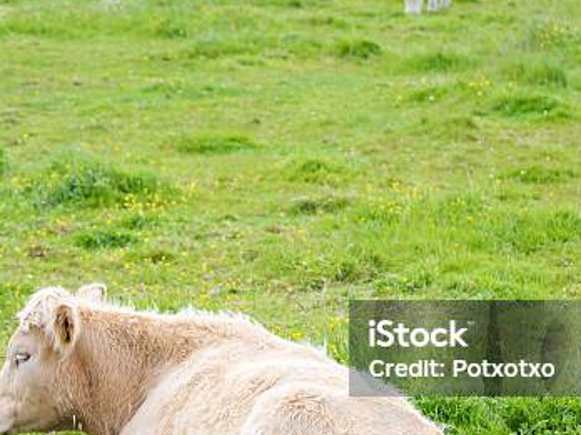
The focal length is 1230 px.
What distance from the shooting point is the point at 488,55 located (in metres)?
18.2

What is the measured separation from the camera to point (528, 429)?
266 inches

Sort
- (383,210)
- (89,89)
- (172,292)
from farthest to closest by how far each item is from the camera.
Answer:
(89,89) > (383,210) > (172,292)

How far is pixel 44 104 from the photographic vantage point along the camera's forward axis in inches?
631

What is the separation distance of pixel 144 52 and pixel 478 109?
19.9 ft

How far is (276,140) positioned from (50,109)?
10.9ft

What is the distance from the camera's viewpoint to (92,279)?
31.7 ft

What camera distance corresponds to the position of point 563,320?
8623 mm

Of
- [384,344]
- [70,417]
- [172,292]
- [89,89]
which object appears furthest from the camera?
[89,89]

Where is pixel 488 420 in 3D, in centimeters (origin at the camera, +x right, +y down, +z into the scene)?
(108, 111, 674)

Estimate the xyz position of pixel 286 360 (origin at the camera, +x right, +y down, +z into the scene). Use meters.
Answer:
(-0.02, 0.70, 5.97)

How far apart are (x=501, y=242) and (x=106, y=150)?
5.15 metres

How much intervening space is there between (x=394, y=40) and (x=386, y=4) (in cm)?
357

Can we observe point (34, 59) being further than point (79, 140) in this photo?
Yes

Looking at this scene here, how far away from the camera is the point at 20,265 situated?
9.98 meters

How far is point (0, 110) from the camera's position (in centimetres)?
1561

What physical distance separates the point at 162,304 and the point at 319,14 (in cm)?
1373

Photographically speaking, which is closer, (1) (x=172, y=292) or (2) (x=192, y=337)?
(2) (x=192, y=337)

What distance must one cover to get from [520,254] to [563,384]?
281 centimetres

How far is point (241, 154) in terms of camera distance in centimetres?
1375

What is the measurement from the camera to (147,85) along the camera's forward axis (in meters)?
16.8

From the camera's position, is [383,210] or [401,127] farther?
[401,127]

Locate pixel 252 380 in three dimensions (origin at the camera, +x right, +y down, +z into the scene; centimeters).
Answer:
(-18, 78, 581)
